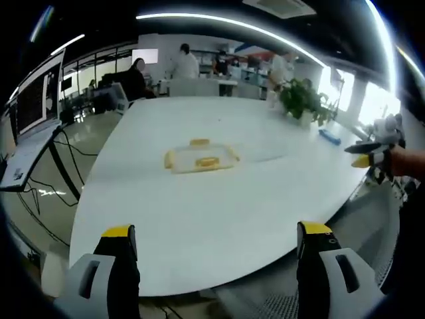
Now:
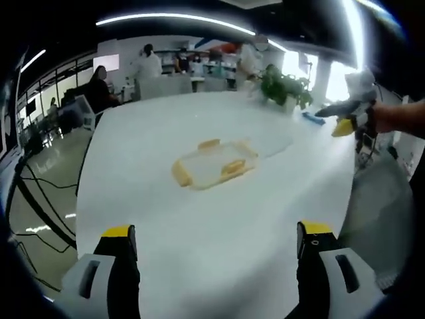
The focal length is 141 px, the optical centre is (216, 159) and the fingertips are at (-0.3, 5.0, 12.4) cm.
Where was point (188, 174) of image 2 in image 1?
[171, 161]
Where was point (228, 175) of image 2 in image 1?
[201, 167]
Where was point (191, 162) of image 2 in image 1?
[181, 153]
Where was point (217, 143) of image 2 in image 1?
[207, 143]
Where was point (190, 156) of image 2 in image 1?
[183, 149]
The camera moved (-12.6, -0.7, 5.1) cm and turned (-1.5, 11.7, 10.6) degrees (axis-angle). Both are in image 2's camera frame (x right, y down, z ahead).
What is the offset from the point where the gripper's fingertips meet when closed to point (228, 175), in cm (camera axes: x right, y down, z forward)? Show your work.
In image 1: (201, 167)
Lens distortion: small
With the camera's turn undone = (201, 167) rotated by (1.5, -11.7, -10.6) degrees = (173, 169)
Parallax in x = 173 - 228 = -55 px
Pixels from centre = 173 - 216 = -43 px
Depth = (focal length * move right - pixels from centre * move ahead) / parallax = (141 * (-12.6) - (-43) * 5.1) / (-55) = (-1776.6 - (-219.3)) / (-55) = -1557.3 / (-55) = 28.3 cm
Right of the camera: about 2.3 cm
Down from the camera: about 3.1 cm
From the fingertips = (right, down, depth) - fingertips = (2.3, 3.1, 28.3) - (-0.3, 5.0, 12.4) = (2.6, -1.9, 15.9) cm
Is that point where the fingertips would close? no
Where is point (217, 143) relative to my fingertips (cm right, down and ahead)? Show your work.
In image 1: (207, 143)
Lens distortion: small
With the camera's turn undone = (207, 143) rotated by (1.5, -11.7, -10.6) degrees = (174, 143)
Parallax in x = 174 - 217 = -43 px
Pixels from centre = 174 - 216 = -42 px
Depth = (focal length * move right - pixels from centre * move ahead) / parallax = (141 * (-12.6) - (-42) * 5.1) / (-43) = (-1776.6 - (-214.2)) / (-43) = -1562.4 / (-43) = 36.3 cm
Right of the camera = (x - centre x) * depth / focal length = (217 - 216) * 36.3 / 141 = 0.3 cm
Down from the camera = (y - centre y) * depth / focal length = (143 - 159) * 36.3 / 141 = -4.1 cm
From the fingertips = (right, down, depth) - fingertips = (0.3, -4.1, 36.3) - (-0.3, 5.0, 12.4) = (0.6, -9.1, 23.9) cm
Is that point where the fingertips would close? no
